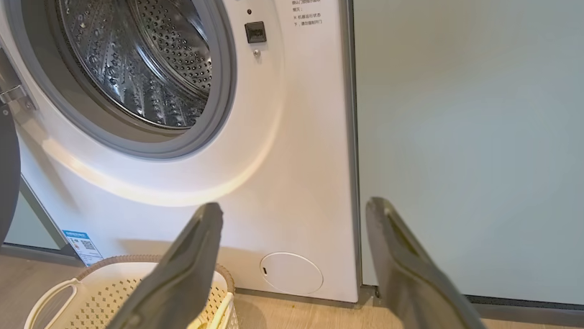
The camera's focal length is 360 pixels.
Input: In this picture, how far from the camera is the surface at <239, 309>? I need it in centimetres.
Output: about 65.5 cm
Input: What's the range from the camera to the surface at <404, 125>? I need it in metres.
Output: about 0.393 m
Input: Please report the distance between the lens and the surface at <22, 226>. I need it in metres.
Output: about 0.741 m
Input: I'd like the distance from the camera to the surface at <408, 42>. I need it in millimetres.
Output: about 343 mm
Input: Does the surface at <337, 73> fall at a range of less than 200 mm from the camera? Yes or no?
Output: no
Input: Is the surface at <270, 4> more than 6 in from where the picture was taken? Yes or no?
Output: yes
